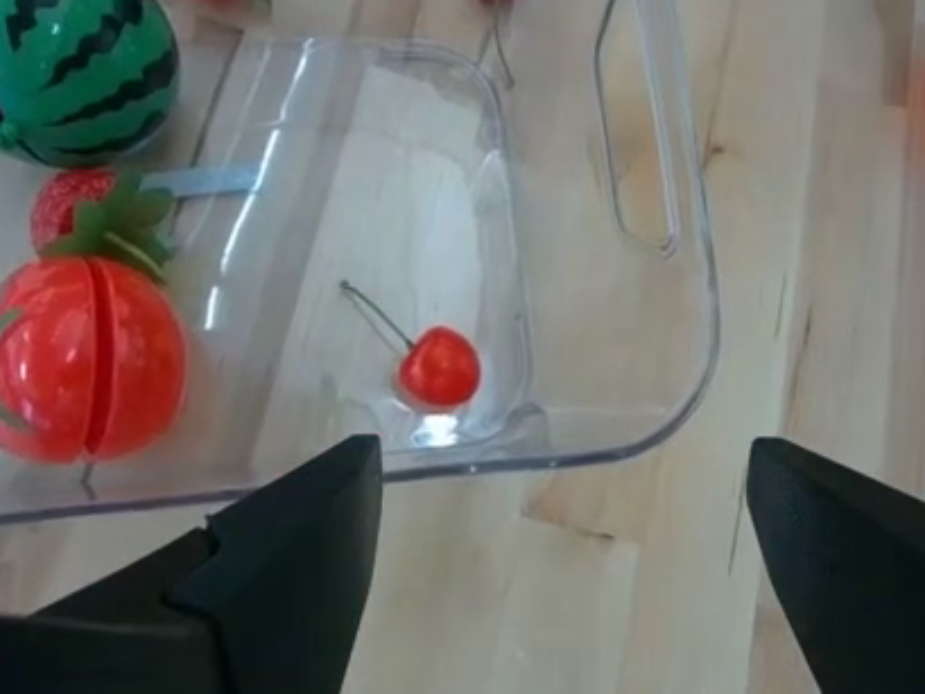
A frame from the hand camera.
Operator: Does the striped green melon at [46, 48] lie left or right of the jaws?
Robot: left
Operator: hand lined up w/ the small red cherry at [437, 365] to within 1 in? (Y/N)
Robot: N
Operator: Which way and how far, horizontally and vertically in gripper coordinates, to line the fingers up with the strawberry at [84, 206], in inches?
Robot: 4.9 in left / 0.9 in up
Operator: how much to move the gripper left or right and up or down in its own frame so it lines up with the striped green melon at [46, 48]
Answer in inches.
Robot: 4.9 in left / 2.4 in up
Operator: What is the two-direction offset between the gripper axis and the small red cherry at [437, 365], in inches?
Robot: 1.2 in left / 1.1 in down
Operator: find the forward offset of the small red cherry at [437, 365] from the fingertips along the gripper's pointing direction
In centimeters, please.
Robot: 11.1 cm
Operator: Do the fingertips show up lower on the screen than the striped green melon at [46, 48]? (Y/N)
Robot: Y
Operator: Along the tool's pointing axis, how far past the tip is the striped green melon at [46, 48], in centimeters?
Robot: 9.8 cm
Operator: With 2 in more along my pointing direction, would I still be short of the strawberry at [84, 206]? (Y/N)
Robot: Y
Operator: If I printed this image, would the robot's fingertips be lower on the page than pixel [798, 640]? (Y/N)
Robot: N
